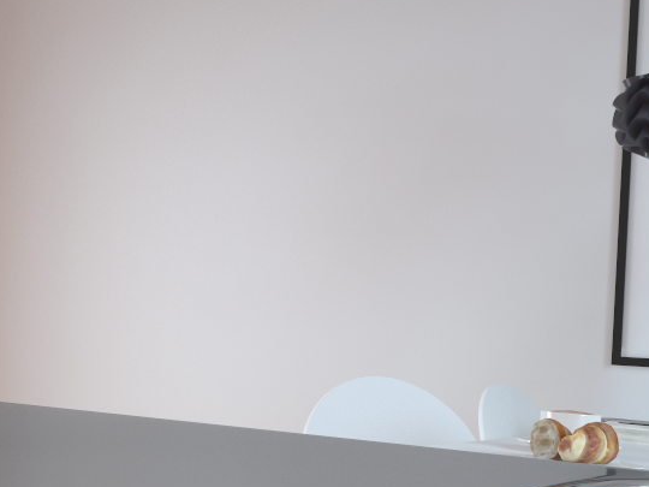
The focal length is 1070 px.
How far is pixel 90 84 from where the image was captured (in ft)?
11.5

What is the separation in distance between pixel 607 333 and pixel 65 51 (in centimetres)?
201

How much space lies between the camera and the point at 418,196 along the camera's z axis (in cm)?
290

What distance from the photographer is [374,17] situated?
3035 mm

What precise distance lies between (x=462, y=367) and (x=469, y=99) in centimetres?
71

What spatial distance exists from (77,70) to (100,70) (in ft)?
0.31

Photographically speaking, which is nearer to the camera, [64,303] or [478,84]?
[478,84]

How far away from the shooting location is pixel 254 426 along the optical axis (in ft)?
9.97

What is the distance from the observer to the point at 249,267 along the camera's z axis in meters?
3.12

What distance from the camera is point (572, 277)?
8.77ft

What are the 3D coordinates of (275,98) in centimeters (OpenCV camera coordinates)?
(-14, -43, 315)

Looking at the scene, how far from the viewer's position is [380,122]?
298 centimetres

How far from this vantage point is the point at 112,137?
3.42 meters

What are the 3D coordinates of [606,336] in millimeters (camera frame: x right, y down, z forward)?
(691, 228, 2616)

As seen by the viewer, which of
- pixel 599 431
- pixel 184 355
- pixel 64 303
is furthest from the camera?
pixel 64 303

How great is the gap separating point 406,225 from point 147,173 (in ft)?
2.97

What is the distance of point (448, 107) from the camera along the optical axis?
9.49 ft

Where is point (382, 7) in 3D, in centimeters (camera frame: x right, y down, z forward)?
(16, -66, 303)

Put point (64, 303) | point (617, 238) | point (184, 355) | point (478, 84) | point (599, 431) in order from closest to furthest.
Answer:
1. point (599, 431)
2. point (617, 238)
3. point (478, 84)
4. point (184, 355)
5. point (64, 303)

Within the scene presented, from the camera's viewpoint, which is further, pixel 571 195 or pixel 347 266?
pixel 347 266

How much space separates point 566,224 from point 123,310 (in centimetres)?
141

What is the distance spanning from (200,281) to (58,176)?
2.24ft

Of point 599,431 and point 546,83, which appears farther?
point 546,83
